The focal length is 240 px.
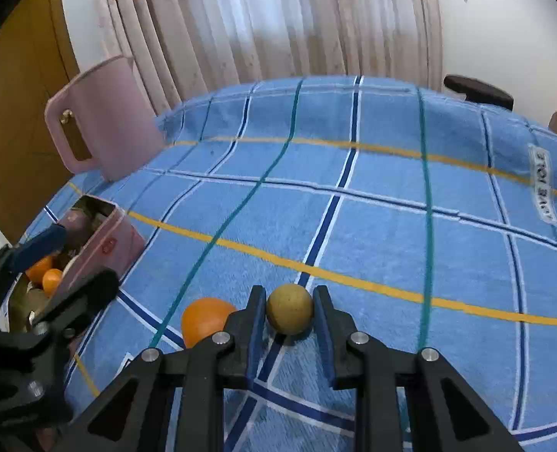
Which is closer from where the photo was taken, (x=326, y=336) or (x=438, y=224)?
(x=326, y=336)

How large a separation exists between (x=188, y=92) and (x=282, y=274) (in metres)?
1.000

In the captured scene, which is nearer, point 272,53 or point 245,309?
point 245,309

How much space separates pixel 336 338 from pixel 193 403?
0.179 feet

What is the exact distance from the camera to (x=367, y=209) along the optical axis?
0.173 m

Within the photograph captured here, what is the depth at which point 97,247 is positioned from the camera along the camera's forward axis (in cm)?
15.7

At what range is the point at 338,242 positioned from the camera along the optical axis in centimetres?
15.8

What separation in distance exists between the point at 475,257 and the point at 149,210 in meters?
0.309

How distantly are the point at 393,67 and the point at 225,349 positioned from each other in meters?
1.868

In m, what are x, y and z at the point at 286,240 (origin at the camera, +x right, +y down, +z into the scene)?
(0.006, 0.010, 0.169)

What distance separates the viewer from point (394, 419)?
3.8cm

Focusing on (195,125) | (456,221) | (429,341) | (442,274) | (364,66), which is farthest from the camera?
(364,66)

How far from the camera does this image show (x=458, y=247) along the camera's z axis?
130 millimetres

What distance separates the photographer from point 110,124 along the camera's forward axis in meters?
0.290

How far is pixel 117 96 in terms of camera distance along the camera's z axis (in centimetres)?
27.3

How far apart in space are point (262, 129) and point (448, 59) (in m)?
2.329

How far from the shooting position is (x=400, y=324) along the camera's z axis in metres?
0.109

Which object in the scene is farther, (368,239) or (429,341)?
(368,239)

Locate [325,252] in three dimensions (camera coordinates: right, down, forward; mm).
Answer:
(31, 18, 155)

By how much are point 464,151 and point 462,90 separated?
1700 millimetres

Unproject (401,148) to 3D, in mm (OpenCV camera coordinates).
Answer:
(128, -83, 215)

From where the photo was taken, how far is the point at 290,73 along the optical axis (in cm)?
100.5

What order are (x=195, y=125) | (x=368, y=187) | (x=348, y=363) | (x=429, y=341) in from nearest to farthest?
(x=348, y=363) → (x=429, y=341) → (x=368, y=187) → (x=195, y=125)
